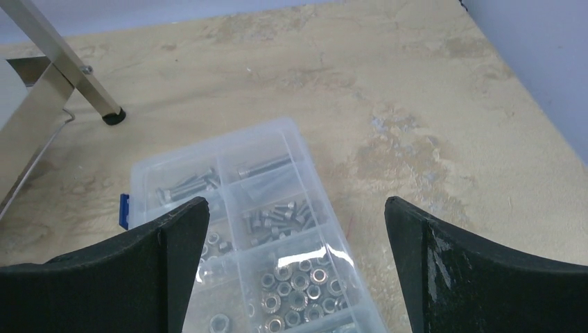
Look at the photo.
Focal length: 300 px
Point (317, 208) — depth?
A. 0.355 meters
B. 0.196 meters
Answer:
B. 0.196 meters
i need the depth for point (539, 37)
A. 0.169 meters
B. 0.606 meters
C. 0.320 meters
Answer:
C. 0.320 meters
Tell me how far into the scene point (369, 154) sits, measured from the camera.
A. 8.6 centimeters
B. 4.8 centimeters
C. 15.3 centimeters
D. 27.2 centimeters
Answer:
D. 27.2 centimeters
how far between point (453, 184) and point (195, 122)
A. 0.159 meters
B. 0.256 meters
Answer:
B. 0.256 meters
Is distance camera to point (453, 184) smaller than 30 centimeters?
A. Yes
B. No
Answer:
A. Yes
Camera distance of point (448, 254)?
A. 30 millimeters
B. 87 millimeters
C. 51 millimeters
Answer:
B. 87 millimeters
